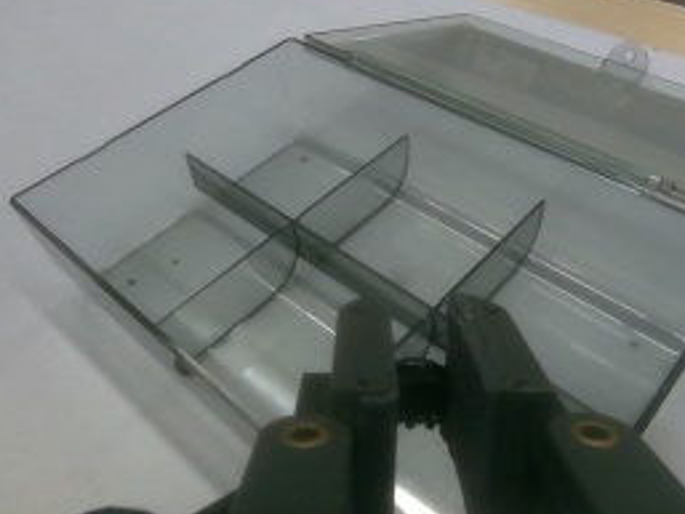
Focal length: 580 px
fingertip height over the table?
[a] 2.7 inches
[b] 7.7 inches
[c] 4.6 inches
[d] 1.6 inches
[a]

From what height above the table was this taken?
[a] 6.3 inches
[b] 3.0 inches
[a]

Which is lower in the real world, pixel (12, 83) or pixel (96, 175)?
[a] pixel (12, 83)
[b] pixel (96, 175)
[a]

